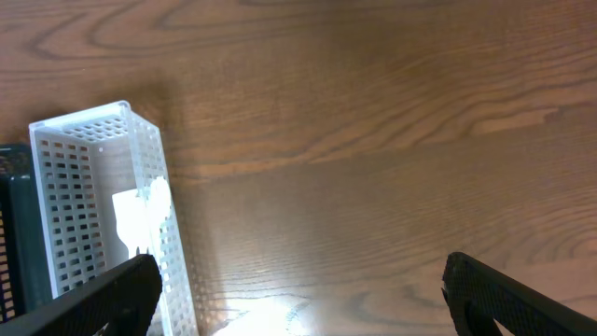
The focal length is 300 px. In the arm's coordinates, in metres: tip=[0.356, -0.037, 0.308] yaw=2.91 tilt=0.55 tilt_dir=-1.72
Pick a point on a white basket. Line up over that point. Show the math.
White basket: pixel (96, 145)
Spot straight below the gripper: (309, 220)
Gap right in the image ≈ -0.304 m
Gap up in the image ≈ 0.105 m
Image right, in the arm's axes = (cos(yaw), sin(yaw)) = (cos(2.91), sin(2.91)) = (-0.973, 0.230)
Image up, in the arm's axes = (-sin(yaw), cos(yaw)) = (-0.230, -0.973)
Move = gap right × image right + gap up × image up = -0.304 × (-0.973, 0.230) + 0.105 × (-0.230, -0.973) = (0.272, -0.172) m
Target = tip + move = (0.356, -0.037) + (0.272, -0.172) = (0.628, -0.209) m
Length of the move = √(0.272² + (-0.172)²) = 0.322 m
Lined up before moving (within 0.02 m)? 0.322 ≥ 0.02, so no
